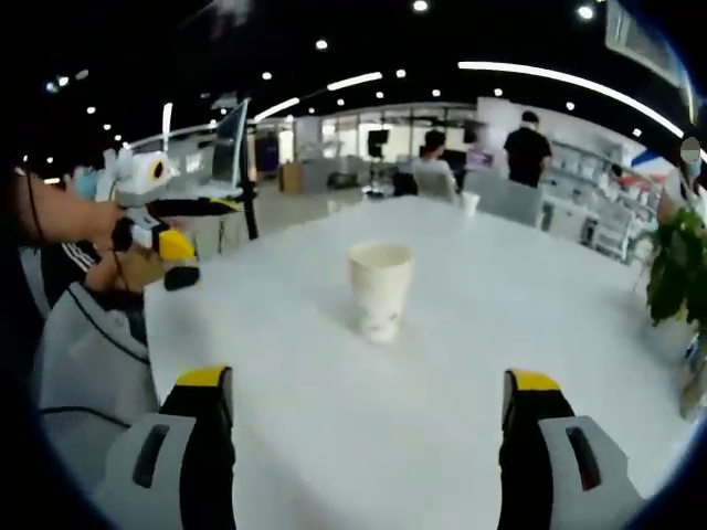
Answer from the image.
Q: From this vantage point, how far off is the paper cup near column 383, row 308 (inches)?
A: approximately 10.8 in
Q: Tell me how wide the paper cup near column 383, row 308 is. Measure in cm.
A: approximately 6.3 cm
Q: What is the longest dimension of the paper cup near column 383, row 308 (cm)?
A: approximately 13.2 cm
